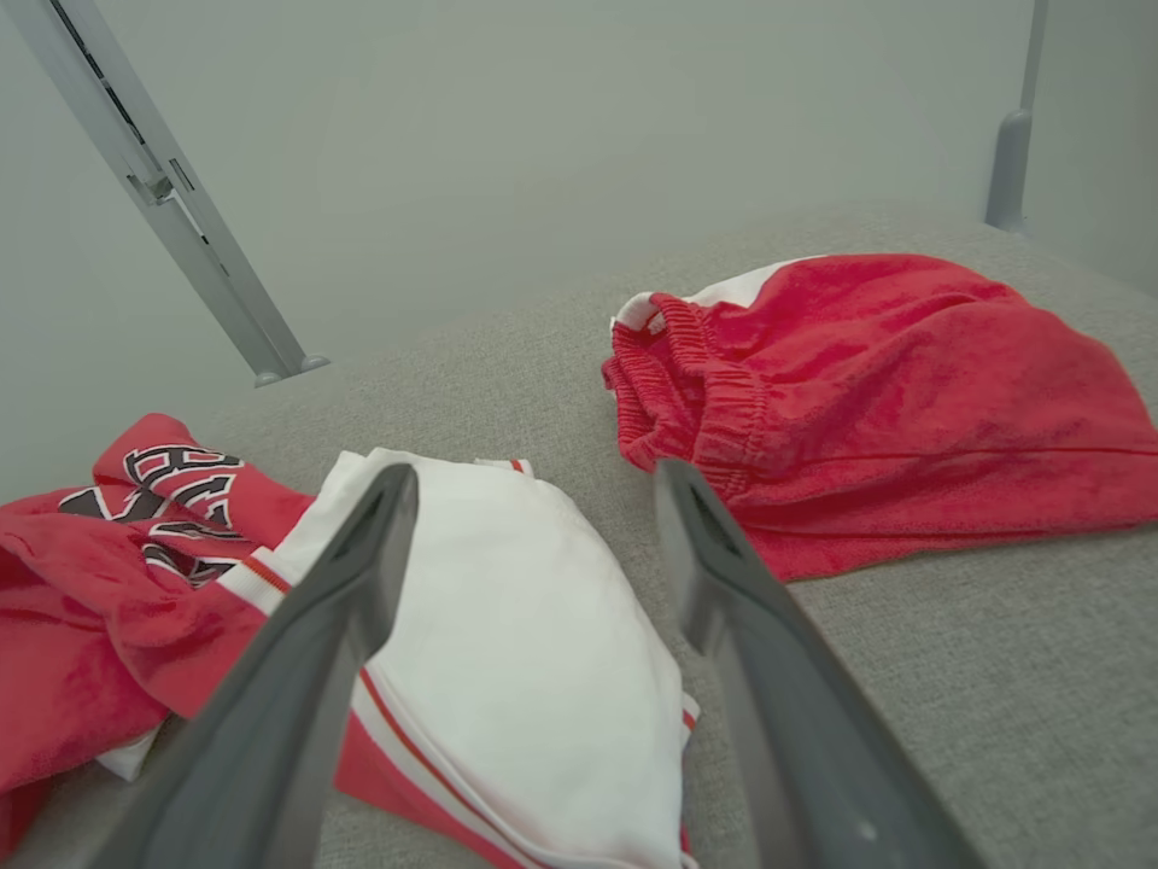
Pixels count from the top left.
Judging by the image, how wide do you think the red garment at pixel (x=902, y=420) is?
It measures about 155 mm.

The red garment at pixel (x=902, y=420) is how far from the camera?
That's 175 mm.

